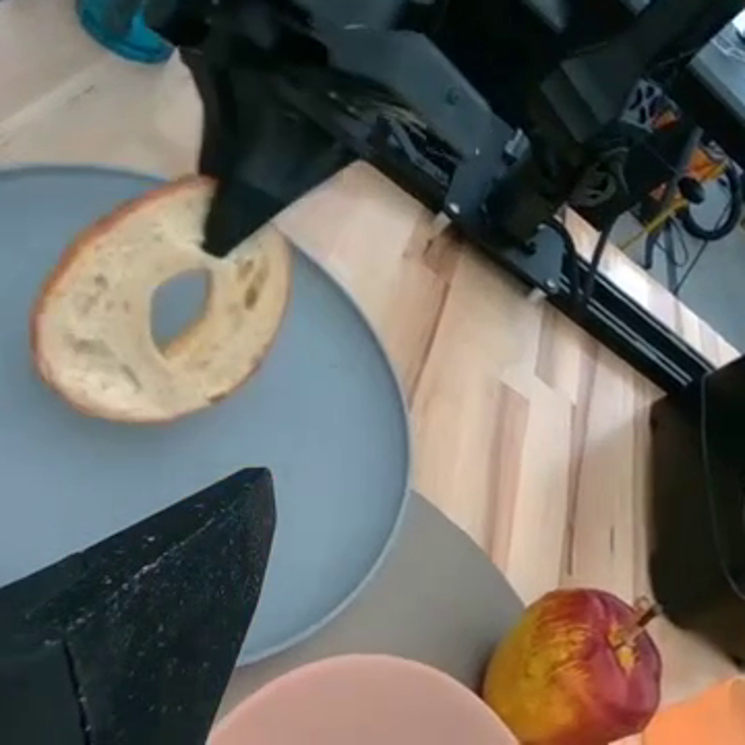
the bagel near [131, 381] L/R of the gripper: left
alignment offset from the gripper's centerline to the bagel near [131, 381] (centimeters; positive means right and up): -14, -4
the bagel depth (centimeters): 27
